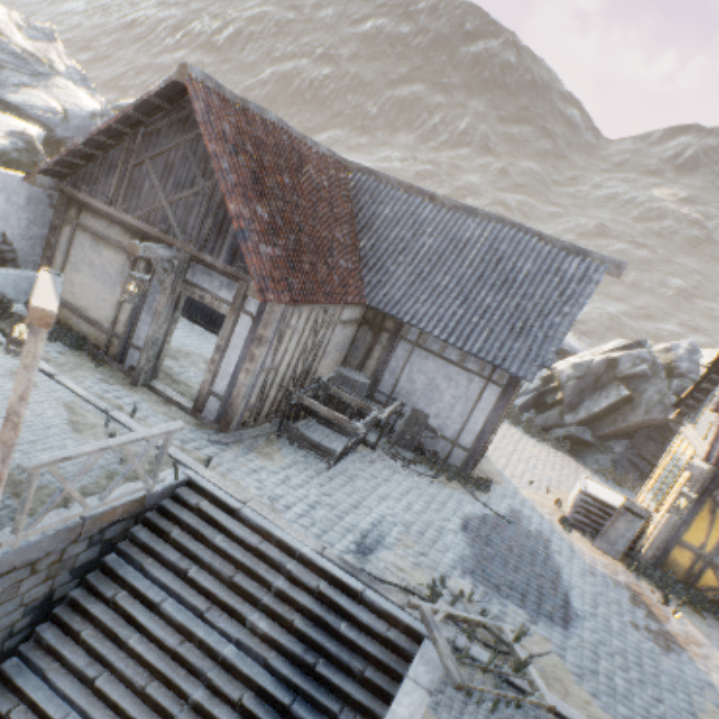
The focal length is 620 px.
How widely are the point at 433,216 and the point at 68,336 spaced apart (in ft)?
31.8

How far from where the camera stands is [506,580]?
1154 centimetres

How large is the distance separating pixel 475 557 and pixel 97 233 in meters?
9.99

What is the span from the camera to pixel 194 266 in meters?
11.9

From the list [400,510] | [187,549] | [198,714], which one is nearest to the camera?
[198,714]

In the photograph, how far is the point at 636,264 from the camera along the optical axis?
76.8 metres

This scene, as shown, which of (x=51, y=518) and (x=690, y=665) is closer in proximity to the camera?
(x=51, y=518)

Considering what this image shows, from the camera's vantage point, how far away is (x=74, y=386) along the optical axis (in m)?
10.9

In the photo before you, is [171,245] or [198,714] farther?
[171,245]

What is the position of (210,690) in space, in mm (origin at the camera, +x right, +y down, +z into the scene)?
(-2002, 4408, 7875)

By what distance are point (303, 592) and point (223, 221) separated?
663 centimetres

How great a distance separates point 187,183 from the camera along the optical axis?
1151 centimetres

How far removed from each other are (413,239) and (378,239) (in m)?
0.89

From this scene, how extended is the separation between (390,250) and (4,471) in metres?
12.0

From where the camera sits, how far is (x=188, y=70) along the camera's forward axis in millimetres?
10573

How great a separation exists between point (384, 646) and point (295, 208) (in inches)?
341

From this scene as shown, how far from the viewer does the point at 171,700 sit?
7.66 meters

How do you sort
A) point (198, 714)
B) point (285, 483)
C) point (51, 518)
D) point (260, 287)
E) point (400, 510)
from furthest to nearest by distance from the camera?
point (400, 510)
point (285, 483)
point (260, 287)
point (198, 714)
point (51, 518)

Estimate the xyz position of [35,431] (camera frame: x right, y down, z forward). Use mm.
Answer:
(-5080, 1119, 9054)

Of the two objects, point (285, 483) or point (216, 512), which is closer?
point (216, 512)

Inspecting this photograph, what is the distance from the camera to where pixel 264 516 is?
9.67m

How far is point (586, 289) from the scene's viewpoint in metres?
15.7

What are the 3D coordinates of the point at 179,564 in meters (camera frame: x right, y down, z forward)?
(-2.70, 3.06, 8.82)
